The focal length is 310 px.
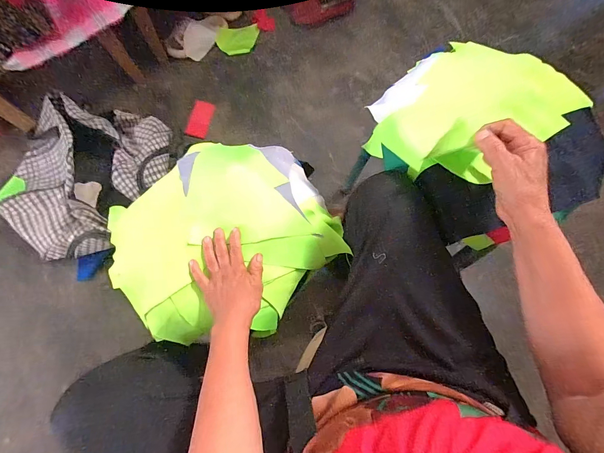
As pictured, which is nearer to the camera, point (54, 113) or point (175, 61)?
point (54, 113)

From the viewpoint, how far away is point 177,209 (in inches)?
21.93

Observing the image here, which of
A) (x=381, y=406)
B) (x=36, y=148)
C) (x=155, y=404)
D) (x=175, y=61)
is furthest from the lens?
(x=175, y=61)

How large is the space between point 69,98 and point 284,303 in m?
0.874

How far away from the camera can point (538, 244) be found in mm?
337

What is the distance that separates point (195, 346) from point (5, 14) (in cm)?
82.4

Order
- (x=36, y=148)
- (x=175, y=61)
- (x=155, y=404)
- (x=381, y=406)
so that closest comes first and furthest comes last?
(x=381, y=406) → (x=155, y=404) → (x=36, y=148) → (x=175, y=61)

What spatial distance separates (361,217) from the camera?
464 mm

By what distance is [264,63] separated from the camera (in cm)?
107.3

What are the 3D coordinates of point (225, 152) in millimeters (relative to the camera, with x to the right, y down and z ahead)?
(-141, -137, 581)

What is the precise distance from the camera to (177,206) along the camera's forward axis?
55.7cm

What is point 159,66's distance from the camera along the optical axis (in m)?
1.028

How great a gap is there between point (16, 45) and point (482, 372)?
112.3cm

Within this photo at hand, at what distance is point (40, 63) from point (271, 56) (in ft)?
2.130

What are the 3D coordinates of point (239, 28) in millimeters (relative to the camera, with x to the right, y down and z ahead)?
(-217, -685, 1086)

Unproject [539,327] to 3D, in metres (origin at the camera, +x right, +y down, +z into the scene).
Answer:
(0.263, 0.112, 0.348)

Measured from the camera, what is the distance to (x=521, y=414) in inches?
13.78

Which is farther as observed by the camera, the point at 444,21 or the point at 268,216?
the point at 444,21

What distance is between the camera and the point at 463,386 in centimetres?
36.7

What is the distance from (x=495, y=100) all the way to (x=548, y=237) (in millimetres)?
268

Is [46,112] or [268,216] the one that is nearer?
[268,216]

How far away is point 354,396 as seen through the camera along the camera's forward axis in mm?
368

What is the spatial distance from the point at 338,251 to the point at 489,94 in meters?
0.345
